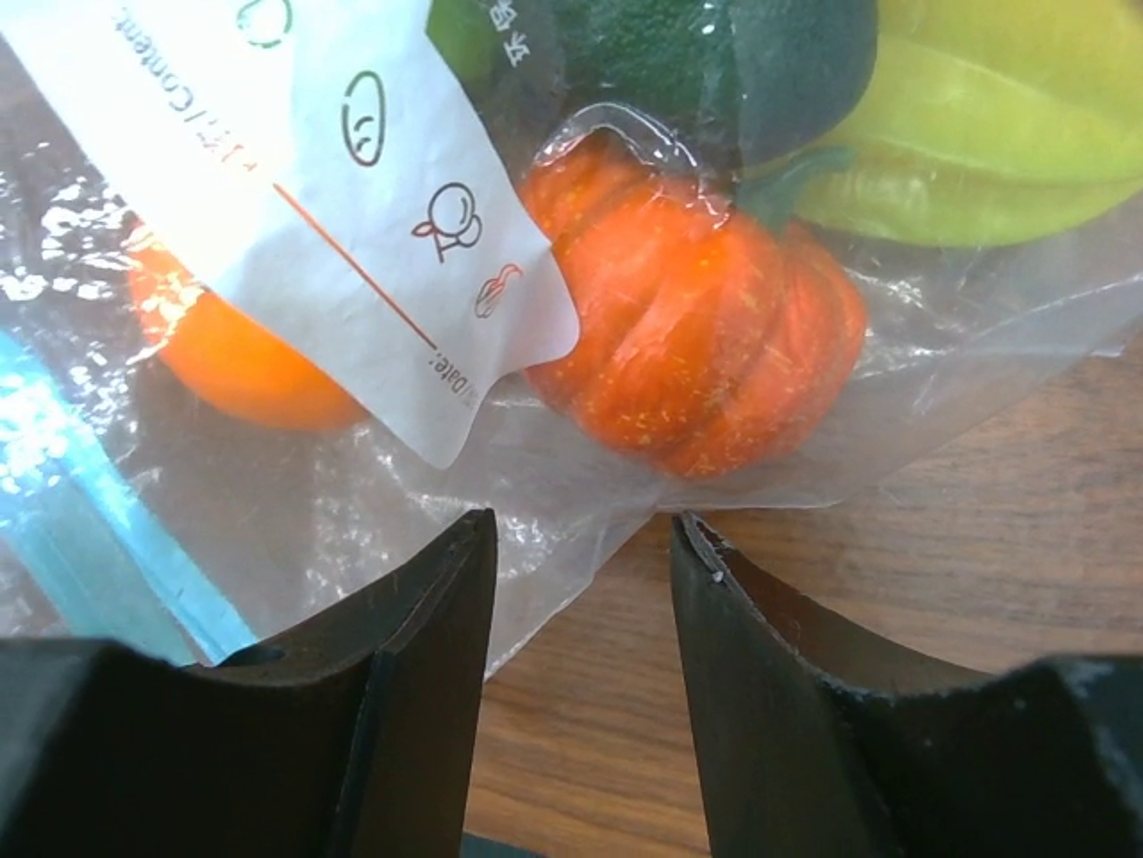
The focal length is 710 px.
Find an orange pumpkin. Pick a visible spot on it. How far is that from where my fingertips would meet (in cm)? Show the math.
Where the fingertips would meet: pixel (579, 525), depth ≈ 14.9 cm
Orange pumpkin: pixel (724, 329), depth ≈ 11.8 cm
Ahead = object depth − fingertip depth = 11.8 − 14.9 = -3.1 cm
Right of the fingertips ≈ 2.5 cm
Down from the fingertips ≈ -3.6 cm
Total distance = √(ahead² + right² + down²) = √((-3.1)² + 2.5² + (-3.6)²) = 5.4 cm
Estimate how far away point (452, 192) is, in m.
0.094
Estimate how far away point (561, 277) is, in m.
0.115
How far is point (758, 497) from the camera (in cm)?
19.5
